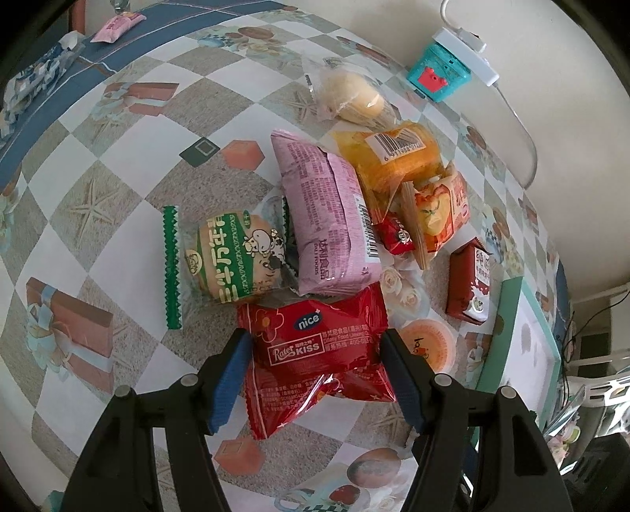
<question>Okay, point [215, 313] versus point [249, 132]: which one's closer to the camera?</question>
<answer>point [215, 313]</answer>
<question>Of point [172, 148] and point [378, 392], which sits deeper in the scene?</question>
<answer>point [172, 148]</answer>
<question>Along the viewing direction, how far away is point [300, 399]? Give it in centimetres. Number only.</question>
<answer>10.3</answer>
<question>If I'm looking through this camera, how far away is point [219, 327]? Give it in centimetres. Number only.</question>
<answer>12.8</answer>
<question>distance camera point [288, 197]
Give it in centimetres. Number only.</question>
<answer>13.3</answer>
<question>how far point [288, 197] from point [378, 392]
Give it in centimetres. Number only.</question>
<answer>12.0</answer>
